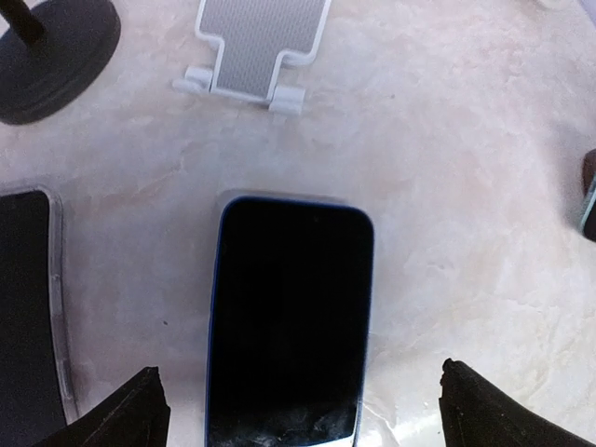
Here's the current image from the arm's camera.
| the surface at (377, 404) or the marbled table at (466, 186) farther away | marbled table at (466, 186) |
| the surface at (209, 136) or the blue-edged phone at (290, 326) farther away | surface at (209, 136) |
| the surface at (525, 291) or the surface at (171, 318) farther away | surface at (525, 291) |
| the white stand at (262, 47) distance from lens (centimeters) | 15.0 |
